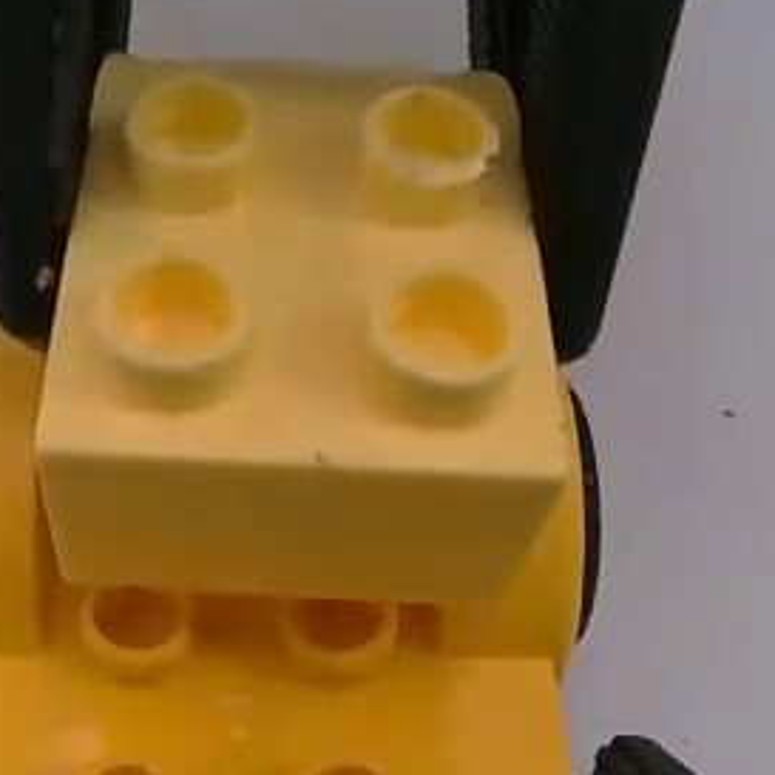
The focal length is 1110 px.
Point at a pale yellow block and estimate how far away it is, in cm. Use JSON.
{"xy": [308, 492], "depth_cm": 6.9}
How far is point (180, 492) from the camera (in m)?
0.07
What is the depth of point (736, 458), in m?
0.13
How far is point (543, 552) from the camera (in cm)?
8.9
